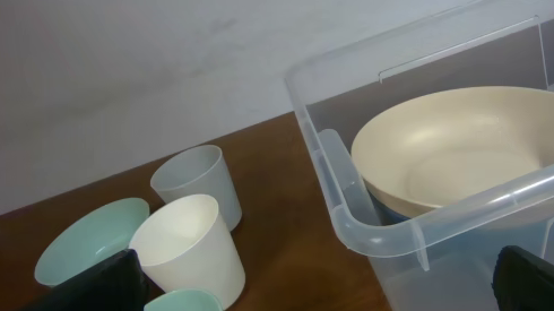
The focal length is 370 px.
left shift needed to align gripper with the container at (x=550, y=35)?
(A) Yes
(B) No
(B)

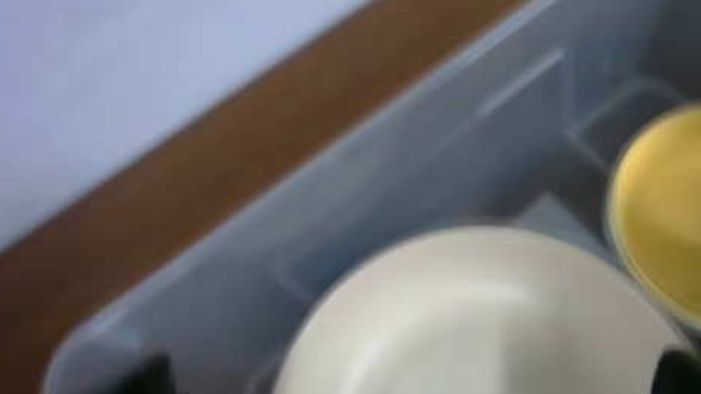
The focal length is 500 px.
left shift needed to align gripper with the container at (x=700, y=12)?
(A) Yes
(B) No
(B)

